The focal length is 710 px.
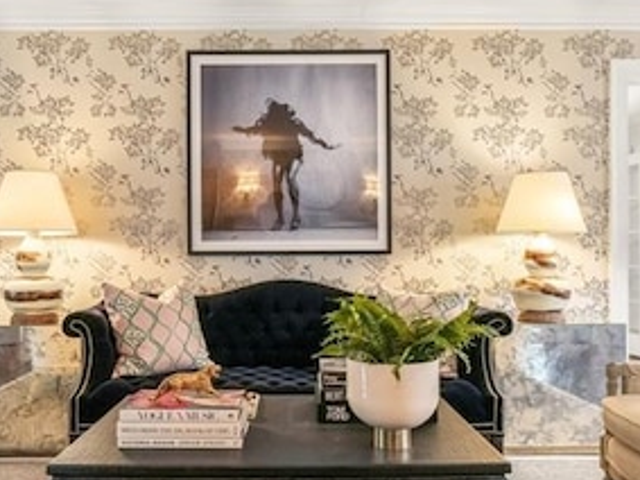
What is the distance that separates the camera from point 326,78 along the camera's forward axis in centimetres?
402

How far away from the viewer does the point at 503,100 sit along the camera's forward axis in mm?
4066

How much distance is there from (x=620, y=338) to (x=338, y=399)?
2070 mm

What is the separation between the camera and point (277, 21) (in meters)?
4.01

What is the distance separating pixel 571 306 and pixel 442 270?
0.75 meters

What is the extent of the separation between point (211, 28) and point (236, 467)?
2.87m

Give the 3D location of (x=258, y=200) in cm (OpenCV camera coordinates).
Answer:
(-34, -22, 400)

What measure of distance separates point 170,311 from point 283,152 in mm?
1167

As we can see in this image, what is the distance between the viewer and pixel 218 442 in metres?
1.92

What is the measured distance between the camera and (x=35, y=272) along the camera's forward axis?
3.80 meters

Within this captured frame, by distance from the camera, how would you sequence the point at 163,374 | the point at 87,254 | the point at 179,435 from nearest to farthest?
the point at 179,435, the point at 163,374, the point at 87,254

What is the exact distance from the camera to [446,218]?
4033mm

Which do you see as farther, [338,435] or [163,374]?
[163,374]

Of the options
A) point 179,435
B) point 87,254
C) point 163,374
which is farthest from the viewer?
point 87,254

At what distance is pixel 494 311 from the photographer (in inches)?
129

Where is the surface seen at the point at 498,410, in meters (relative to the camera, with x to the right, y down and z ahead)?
(0.75, 0.72, 2.99)

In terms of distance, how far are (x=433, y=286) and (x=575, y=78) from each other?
1418 millimetres

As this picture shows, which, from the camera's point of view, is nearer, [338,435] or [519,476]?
[338,435]

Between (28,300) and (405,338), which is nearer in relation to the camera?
(405,338)

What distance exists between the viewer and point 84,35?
157 inches

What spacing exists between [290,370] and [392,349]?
1.62m

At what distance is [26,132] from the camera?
13.0 ft

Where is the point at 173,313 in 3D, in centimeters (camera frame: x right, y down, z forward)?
(-70, 35, 335)
